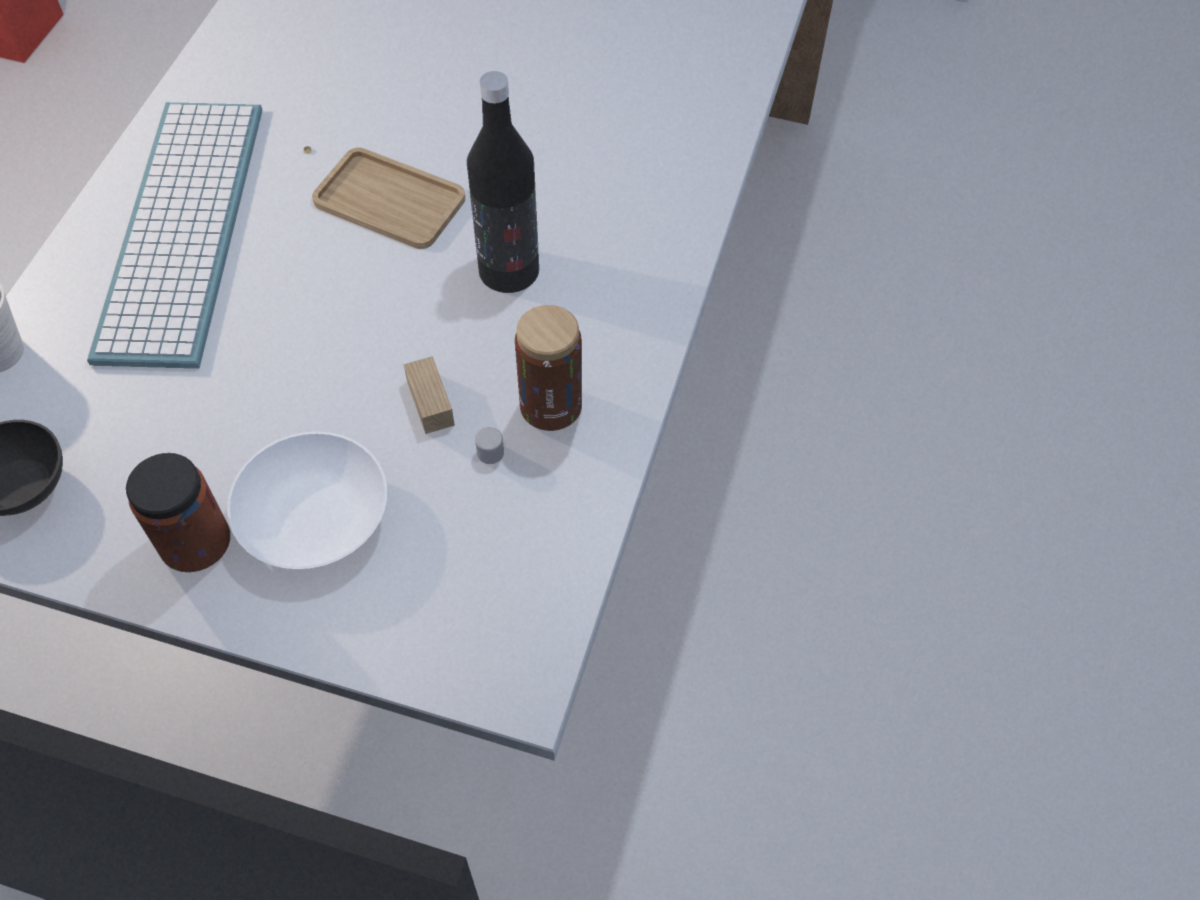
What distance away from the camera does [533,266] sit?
5.016 feet

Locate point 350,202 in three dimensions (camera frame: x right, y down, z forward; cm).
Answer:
(-32.2, -31.9, 161.8)

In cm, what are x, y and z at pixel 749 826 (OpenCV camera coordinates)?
(21.7, 54.5, 181.6)

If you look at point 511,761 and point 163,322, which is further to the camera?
point 511,761

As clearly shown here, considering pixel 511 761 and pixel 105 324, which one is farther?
pixel 511 761

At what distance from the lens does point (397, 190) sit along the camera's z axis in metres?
1.630

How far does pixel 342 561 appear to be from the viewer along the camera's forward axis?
1.345m

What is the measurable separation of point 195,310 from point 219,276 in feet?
0.203

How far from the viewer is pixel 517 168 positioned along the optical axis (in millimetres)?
1382

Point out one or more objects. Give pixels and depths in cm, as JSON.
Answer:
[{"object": "block", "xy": [429, 395], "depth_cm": 142.0}, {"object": "cylinder", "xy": [489, 445], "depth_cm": 138.8}]

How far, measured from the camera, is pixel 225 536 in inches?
52.53

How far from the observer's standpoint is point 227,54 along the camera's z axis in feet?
5.806

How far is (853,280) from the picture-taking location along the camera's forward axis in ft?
7.753

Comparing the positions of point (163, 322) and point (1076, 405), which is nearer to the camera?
point (163, 322)

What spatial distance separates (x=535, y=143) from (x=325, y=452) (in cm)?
54.9

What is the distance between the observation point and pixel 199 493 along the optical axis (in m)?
1.258

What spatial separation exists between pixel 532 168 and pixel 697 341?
924mm

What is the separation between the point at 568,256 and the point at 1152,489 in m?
1.162
